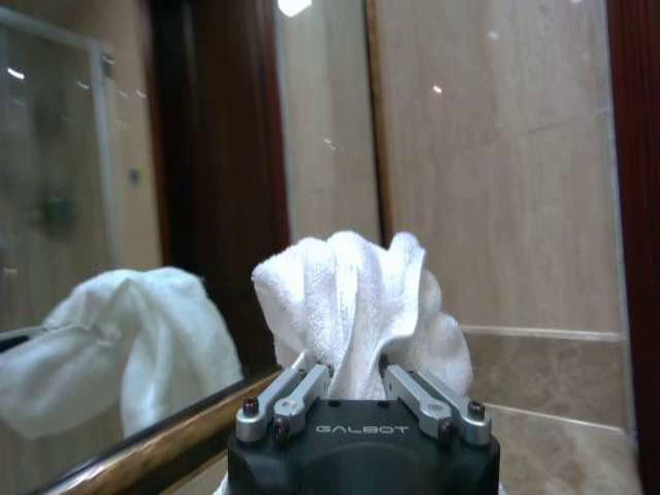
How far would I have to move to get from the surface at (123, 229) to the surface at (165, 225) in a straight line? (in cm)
40.3 cm

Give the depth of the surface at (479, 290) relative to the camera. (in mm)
708 mm

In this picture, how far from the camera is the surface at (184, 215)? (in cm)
144.3 cm

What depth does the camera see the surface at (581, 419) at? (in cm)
59.7 cm

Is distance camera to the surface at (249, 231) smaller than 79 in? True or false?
True

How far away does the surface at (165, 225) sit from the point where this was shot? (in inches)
55.3 in

